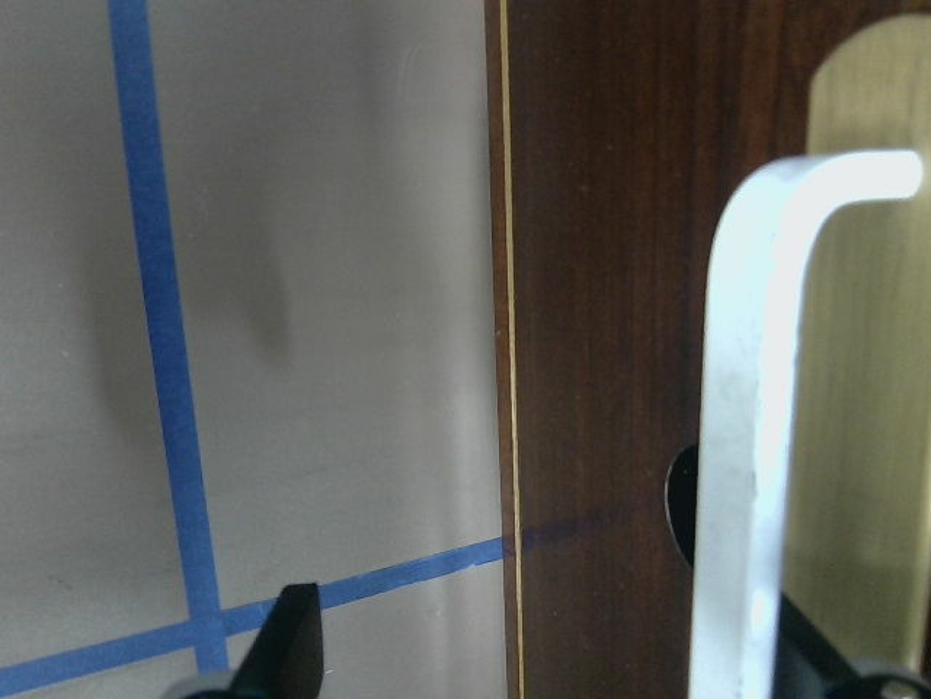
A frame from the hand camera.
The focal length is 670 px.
My fingers reach the white handle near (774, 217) once I move 3.2 centimetres to the right, 8.4 centimetres up and 5.3 centimetres back.
